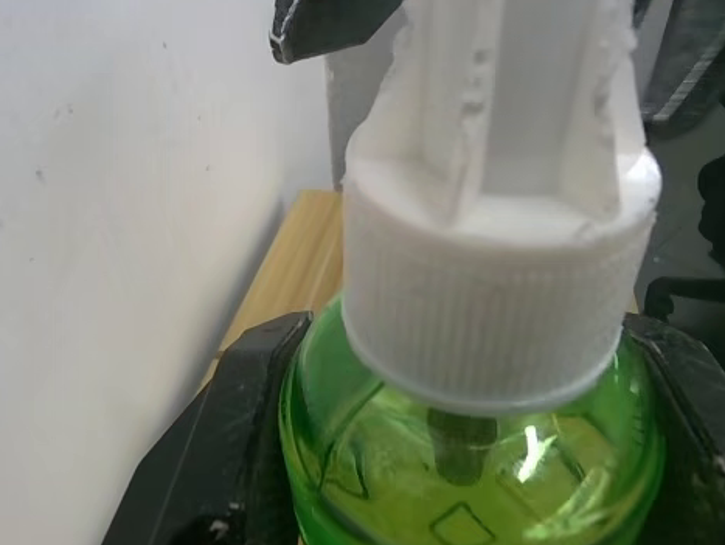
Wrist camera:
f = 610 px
<question>Give the depth of the spot at pixel 280,239 relative to the camera.</question>
<answer>Roughly 539 mm from the viewpoint.</answer>
<question>the spot at pixel 70,183 vs the spot at pixel 247,261, which is further away</question>
<answer>The farther one is the spot at pixel 247,261.</answer>
<question>So how far away from us is the spot at pixel 252,447 in this picture?</question>
<answer>62 mm or so.</answer>
